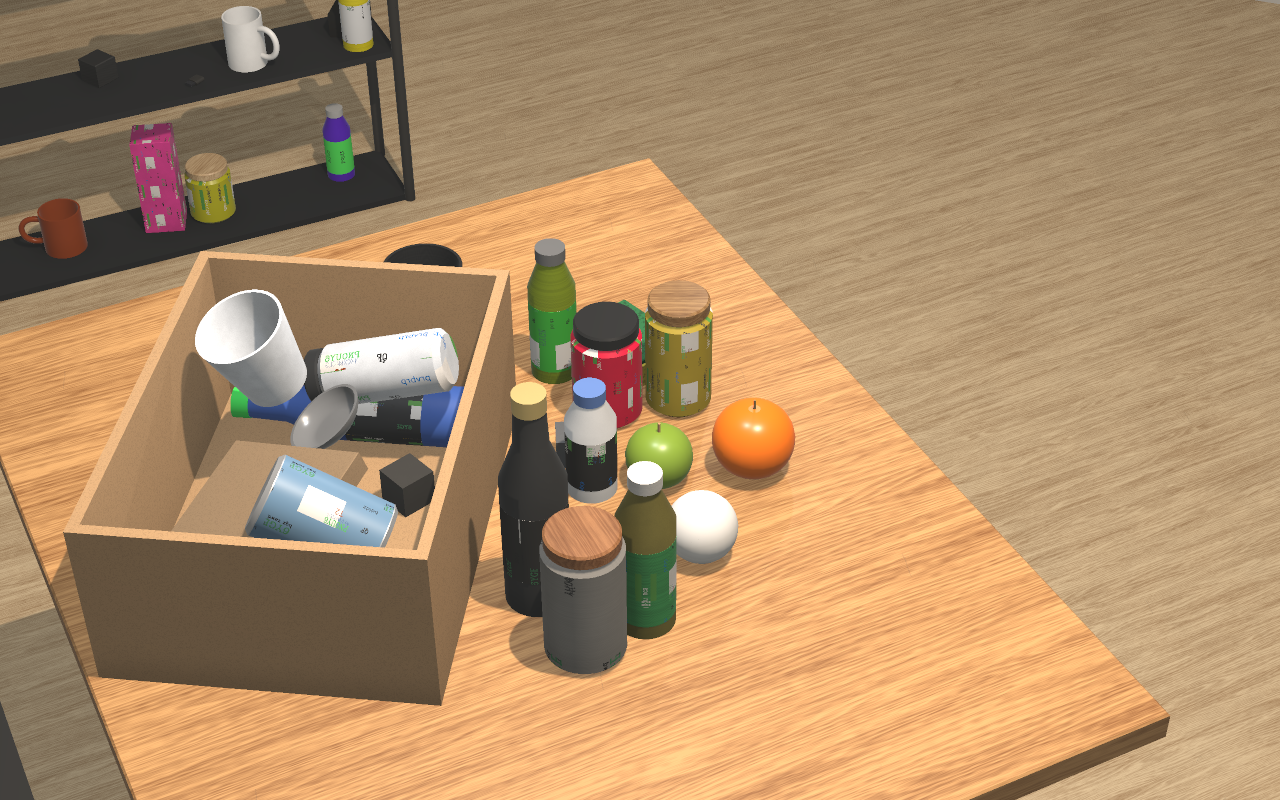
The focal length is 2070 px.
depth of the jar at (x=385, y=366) roughly 1.92 m
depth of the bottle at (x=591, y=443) roughly 1.91 m
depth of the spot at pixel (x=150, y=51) roughly 4.11 m
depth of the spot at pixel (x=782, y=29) roughly 4.16 m
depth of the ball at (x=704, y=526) roughly 1.85 m
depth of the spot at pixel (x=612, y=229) roughly 2.31 m
